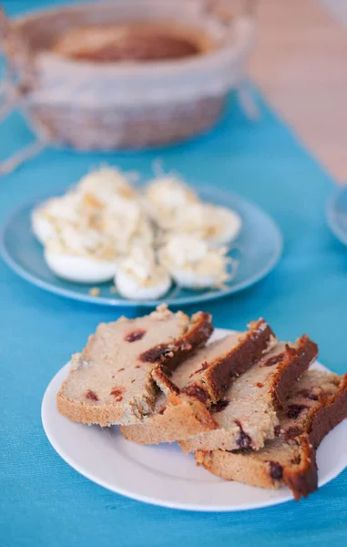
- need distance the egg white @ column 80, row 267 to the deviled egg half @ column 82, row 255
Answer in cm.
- 0.8 cm
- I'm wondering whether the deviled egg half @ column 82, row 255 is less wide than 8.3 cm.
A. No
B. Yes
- B.
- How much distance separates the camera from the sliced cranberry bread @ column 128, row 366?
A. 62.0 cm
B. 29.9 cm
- A.
